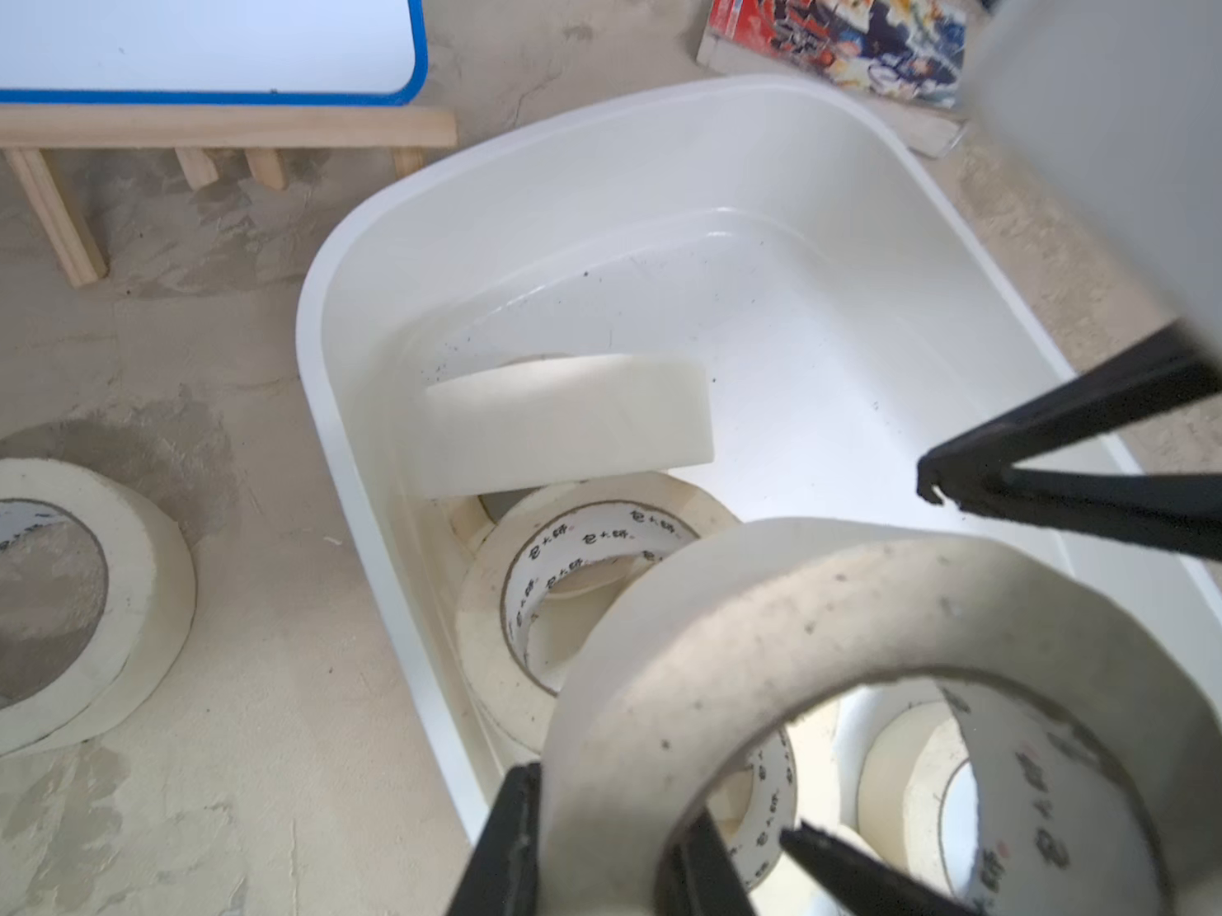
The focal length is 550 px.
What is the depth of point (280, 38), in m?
0.231
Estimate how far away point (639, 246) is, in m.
0.322
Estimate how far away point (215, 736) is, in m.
0.249
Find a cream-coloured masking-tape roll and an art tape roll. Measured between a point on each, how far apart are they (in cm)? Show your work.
Cream-coloured masking-tape roll: at (41, 496), depth ≈ 23.1 cm
Art tape roll: at (552, 420), depth ≈ 17.1 cm
Offset in the image plane ≈ 22.1 cm
Depth offset = 23.1 − 17.1 = 6.0 cm
Straight-line distance = √(offset in the image plane² + depth offset²) = √(22.1² + 6.0²) = 22.9 cm
